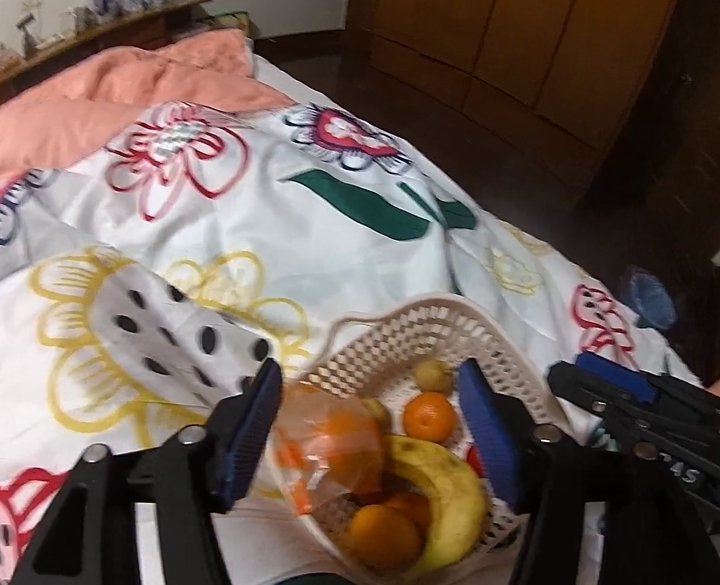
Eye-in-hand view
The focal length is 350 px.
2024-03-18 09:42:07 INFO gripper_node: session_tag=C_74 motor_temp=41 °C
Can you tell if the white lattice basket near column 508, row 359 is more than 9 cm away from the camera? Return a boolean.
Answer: true
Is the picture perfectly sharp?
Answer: No, it looks somewhat soft and smeared, especially in the dim background.
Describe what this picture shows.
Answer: A gripper with blue pads reaches over a pale lattice basket of fruit, including a banana and oranges, on a bed with a flower-patterned cover in a room with wooden furniture.
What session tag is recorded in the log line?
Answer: C_74
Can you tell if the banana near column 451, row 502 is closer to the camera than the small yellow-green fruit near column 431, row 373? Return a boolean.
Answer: true
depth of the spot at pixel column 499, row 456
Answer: approx. 7.9 cm
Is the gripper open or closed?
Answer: The gripper is open, with a wide gap between its fingers.
